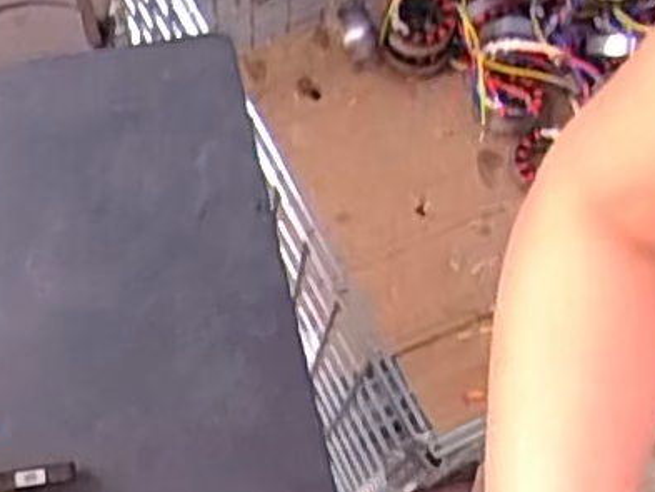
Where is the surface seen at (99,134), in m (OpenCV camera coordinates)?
(-0.131, -0.064, 0.592)

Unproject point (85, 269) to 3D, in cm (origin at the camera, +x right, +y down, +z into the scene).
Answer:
(-13.1, 1.3, 56.5)

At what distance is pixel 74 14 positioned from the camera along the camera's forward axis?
149.7 cm

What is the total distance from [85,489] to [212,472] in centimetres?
6.4

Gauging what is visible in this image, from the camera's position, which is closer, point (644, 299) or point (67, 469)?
point (644, 299)

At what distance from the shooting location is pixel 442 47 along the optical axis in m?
1.306

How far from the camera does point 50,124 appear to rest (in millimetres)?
591

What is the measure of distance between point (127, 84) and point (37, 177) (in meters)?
0.077

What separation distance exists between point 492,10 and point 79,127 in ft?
2.600

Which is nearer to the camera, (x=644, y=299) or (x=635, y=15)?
(x=644, y=299)

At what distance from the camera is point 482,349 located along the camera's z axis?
4.043ft

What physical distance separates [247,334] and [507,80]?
813 mm

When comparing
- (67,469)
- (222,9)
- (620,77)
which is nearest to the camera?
(620,77)

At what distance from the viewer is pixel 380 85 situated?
4.373 ft

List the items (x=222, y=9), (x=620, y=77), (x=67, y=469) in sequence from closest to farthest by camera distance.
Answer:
1. (x=620, y=77)
2. (x=67, y=469)
3. (x=222, y=9)

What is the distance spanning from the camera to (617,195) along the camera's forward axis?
0.387 meters

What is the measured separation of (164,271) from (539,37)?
82.9 centimetres

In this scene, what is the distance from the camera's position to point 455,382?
4.014ft

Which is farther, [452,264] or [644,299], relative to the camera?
[452,264]

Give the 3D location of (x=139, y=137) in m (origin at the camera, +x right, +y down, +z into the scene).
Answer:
(-0.108, -0.062, 0.592)

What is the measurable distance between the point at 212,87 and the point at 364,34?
0.676m

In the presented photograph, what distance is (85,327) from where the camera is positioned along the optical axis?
1.812ft

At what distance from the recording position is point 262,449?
1.776ft
